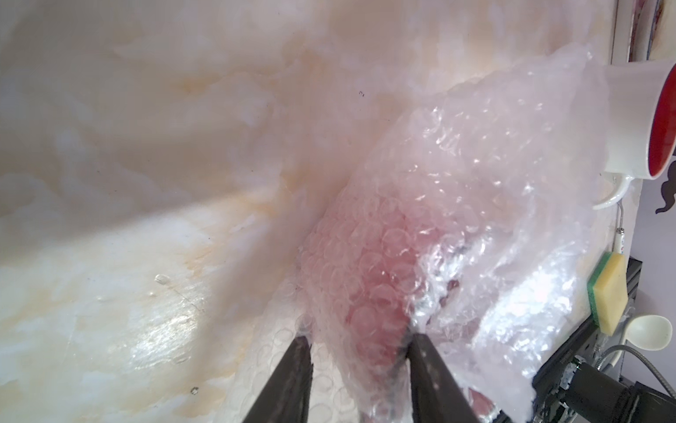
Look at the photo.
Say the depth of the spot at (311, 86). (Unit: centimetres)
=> 14.5 cm.
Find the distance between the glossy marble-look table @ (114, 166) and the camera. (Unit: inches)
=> 4.5 in.
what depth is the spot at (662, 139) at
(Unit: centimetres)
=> 22.9 cm.
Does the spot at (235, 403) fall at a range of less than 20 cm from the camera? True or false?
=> True.
